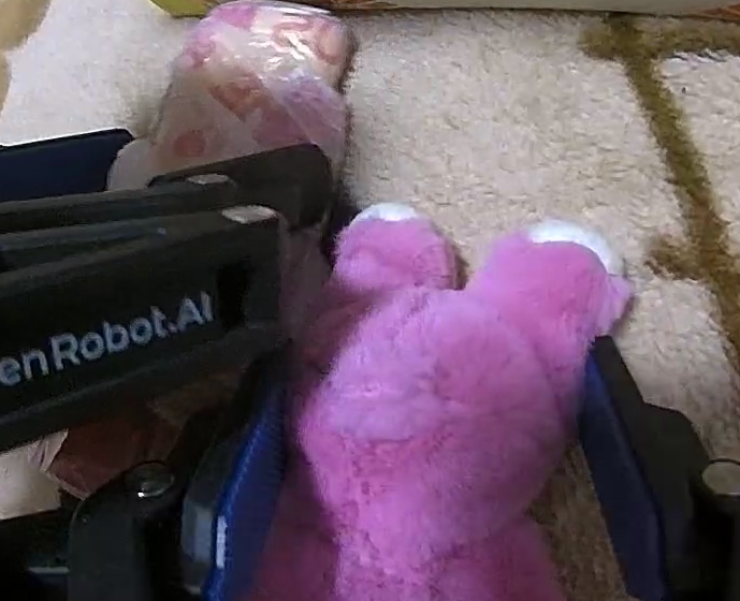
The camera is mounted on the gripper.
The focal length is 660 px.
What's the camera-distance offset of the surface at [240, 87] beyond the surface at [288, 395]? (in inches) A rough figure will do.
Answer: 2 inches
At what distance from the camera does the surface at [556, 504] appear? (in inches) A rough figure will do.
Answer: 5 inches
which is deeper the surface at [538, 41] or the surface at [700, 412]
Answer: the surface at [538, 41]
